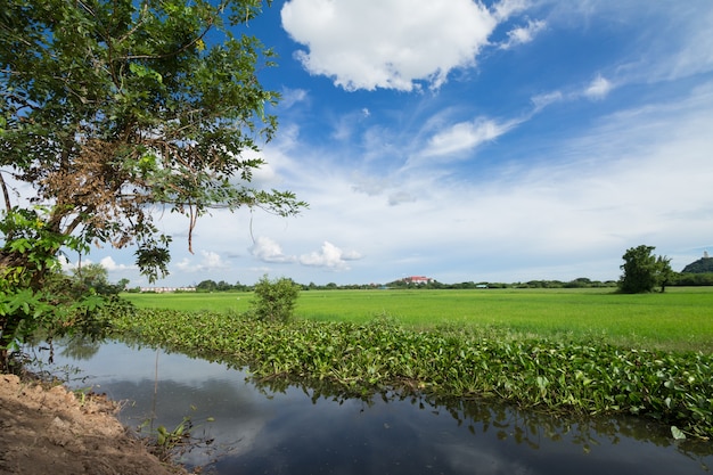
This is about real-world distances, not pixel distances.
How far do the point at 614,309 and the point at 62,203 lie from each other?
31722 mm

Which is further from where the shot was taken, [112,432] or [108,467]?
[112,432]

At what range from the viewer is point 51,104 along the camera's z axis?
5320 mm

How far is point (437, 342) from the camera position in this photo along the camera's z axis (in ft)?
32.2

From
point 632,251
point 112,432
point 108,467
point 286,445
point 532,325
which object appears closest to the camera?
point 108,467

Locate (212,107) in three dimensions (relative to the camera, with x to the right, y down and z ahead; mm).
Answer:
(-2283, -2058, 5707)

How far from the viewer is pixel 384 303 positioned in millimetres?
37500

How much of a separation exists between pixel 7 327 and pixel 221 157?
3879mm

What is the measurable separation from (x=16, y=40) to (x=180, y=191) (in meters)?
2.91

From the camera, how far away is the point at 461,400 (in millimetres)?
8258

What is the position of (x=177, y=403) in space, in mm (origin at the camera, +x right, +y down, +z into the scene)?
(-4094, 3795, 8219)

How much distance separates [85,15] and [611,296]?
53.6 meters

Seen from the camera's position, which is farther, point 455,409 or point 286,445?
point 455,409

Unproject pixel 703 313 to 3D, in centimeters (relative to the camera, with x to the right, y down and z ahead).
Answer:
(2021, 445, 2098)

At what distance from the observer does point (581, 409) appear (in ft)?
23.9

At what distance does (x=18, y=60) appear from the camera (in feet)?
15.5

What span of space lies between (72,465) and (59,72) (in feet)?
15.6

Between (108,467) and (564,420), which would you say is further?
(564,420)

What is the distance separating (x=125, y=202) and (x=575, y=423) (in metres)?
8.83

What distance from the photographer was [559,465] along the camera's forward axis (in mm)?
5395

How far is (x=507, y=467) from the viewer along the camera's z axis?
538 cm

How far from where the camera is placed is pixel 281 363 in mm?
10656

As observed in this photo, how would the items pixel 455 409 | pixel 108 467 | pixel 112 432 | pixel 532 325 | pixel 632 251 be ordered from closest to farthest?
pixel 108 467 < pixel 112 432 < pixel 455 409 < pixel 532 325 < pixel 632 251
